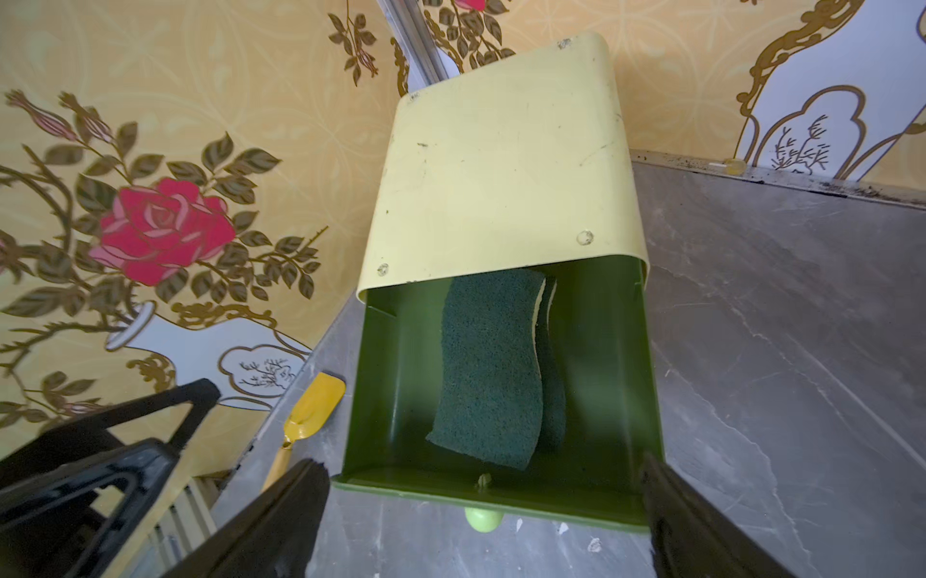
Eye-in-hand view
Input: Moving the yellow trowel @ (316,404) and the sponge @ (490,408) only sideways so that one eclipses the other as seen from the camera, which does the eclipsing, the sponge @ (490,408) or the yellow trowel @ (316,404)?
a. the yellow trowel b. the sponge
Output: b. the sponge
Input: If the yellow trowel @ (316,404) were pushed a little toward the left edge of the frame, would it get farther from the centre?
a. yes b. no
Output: a. yes
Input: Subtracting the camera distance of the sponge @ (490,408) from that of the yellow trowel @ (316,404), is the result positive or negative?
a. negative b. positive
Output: b. positive
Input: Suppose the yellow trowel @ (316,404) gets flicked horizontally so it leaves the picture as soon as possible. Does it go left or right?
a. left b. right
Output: a. left
